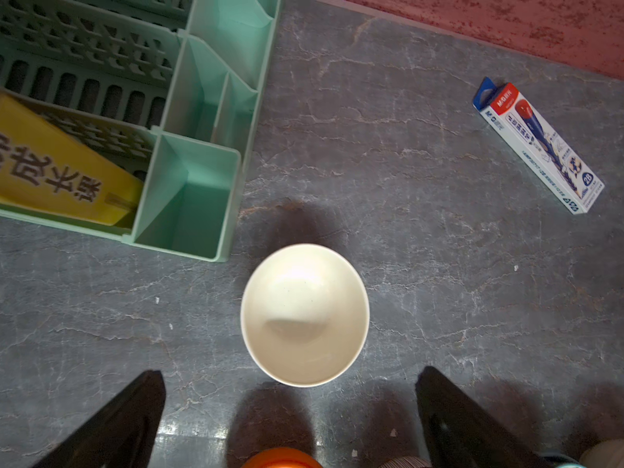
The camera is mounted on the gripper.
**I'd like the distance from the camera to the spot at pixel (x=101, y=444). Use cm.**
6.2

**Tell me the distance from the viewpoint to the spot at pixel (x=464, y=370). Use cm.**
32.6

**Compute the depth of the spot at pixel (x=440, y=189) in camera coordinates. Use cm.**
34.4

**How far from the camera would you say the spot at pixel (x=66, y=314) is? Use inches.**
9.4

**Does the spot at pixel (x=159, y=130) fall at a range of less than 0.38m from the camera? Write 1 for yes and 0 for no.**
1

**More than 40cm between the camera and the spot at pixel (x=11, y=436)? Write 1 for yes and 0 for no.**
0

